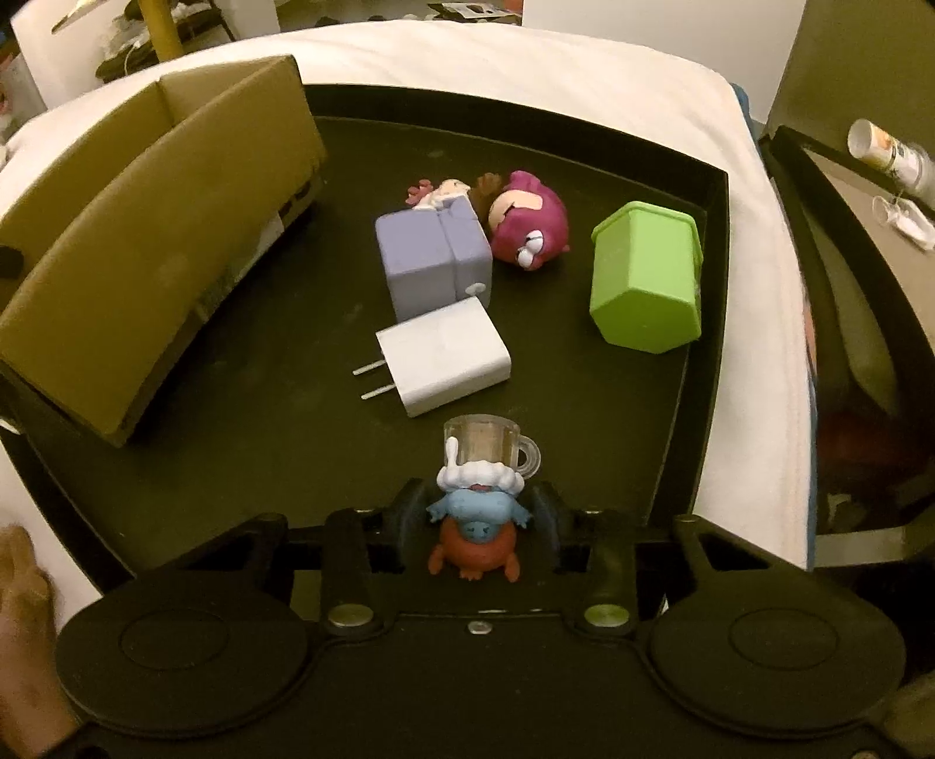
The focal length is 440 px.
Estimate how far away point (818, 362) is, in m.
0.259
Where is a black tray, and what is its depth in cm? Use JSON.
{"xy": [261, 420], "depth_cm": 18.2}
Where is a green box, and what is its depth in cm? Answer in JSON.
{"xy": [647, 249], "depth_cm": 16.9}
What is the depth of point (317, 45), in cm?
41.0
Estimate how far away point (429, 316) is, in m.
0.182
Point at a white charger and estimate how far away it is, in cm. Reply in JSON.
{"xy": [446, 354], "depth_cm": 17.5}
